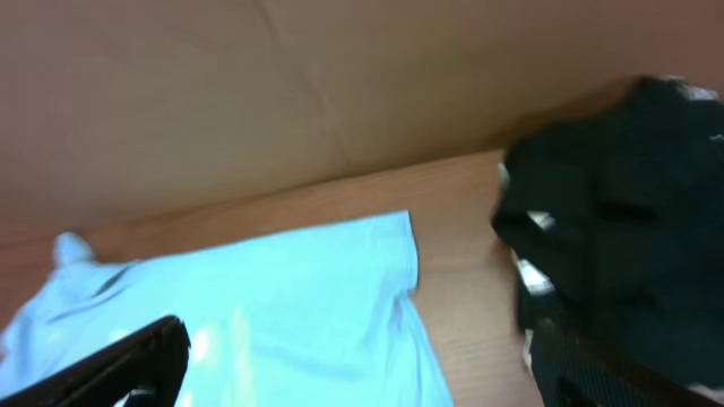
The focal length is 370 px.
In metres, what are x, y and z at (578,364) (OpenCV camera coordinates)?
(0.045, 0.034, 0.075)

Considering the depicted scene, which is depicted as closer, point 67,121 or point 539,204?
point 539,204

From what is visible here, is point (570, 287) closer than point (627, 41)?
Yes

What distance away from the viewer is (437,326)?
0.441m

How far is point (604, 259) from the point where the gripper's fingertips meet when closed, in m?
0.301

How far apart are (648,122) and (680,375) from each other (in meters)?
0.214

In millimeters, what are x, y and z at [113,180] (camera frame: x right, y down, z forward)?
(-347, -31, 516)

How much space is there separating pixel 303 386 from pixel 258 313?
0.384 feet

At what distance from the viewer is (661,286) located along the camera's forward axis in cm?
29.3

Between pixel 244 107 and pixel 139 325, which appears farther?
pixel 139 325

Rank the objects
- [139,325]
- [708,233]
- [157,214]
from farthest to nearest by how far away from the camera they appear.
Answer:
1. [157,214]
2. [139,325]
3. [708,233]

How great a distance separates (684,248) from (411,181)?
0.317m

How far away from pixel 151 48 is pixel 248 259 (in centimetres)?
32.0

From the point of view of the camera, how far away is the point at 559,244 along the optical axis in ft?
1.120

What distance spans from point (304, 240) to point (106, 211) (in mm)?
347

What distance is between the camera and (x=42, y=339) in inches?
23.00

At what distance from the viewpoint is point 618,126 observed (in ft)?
1.110

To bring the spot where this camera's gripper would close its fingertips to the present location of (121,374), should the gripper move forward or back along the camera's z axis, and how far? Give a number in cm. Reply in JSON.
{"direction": "back", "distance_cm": 2.5}

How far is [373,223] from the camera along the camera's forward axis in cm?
52.4

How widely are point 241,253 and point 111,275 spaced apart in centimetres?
23.4

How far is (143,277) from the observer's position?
0.589 metres

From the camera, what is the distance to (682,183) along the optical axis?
299mm

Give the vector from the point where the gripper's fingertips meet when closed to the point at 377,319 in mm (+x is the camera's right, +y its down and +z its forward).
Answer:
(24, 113, 368)

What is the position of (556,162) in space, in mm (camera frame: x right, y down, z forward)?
(189, -38, 350)

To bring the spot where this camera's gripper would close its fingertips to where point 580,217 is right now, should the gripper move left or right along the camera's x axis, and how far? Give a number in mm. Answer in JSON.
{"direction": "right", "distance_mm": 202}

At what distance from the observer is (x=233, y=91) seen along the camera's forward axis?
38.8 centimetres

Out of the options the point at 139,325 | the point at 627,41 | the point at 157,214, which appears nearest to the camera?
the point at 627,41
